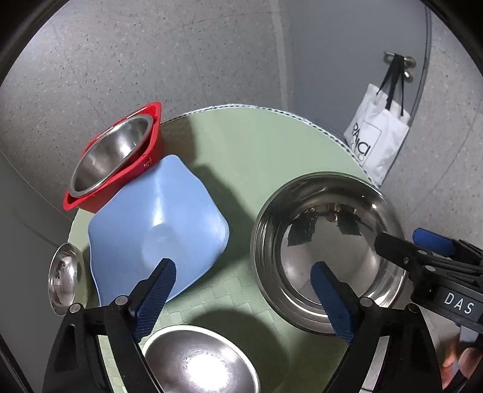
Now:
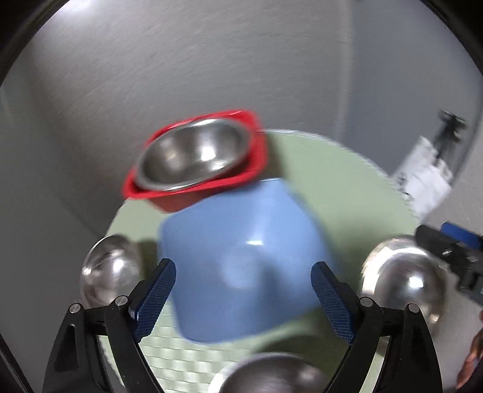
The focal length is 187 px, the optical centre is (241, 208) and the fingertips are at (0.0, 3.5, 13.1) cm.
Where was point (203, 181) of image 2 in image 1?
[107, 179]
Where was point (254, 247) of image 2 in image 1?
[165, 226]
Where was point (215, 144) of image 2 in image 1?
[130, 140]
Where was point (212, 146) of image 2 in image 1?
[128, 143]
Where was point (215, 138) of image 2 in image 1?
[129, 135]
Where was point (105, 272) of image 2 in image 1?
[64, 279]
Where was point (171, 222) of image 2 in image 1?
[94, 222]
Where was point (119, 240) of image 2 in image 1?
[67, 248]
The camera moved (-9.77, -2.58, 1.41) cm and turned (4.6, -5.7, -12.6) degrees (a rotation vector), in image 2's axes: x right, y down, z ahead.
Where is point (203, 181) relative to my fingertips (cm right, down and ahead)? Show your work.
In image 1: (107, 179)
Lens distortion: too large to triangulate
Depth by eye ≈ 22.3 cm
Right of the camera ≈ -4.7 cm
Down from the camera ≈ -3.2 cm
Offset = (right, down, depth) − fingertips = (-4.7, -3.2, 22.3) − (0.0, 3.5, 13.1) = (-4.7, -6.7, 9.2) cm
Between the fingers? no
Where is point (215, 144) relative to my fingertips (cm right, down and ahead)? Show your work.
In image 1: (130, 140)
Lens distortion: too large to triangulate
Depth by eye ≈ 33.8 cm
Right of the camera ≈ -5.0 cm
Down from the camera ≈ -12.2 cm
Offset = (right, down, depth) − fingertips = (-5.0, -12.2, 33.8) − (0.0, 3.5, 13.1) = (-5.0, -15.7, 20.7) cm
Between the fingers? no
